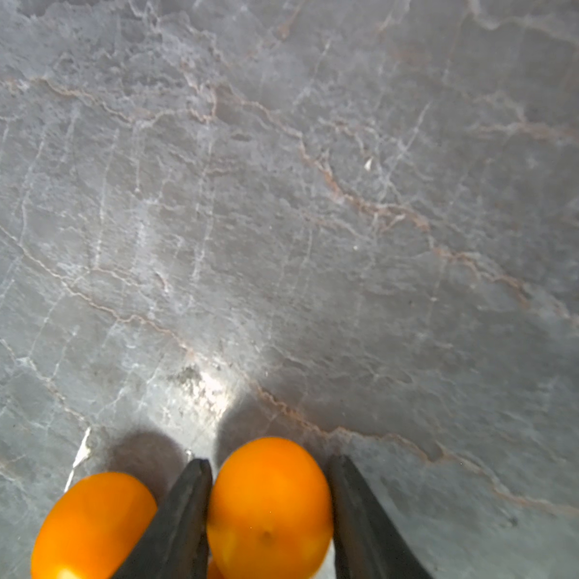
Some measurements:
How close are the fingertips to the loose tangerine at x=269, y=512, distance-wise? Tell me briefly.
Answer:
The distance separating the loose tangerine at x=269, y=512 from the fingertips is 0.8 in.
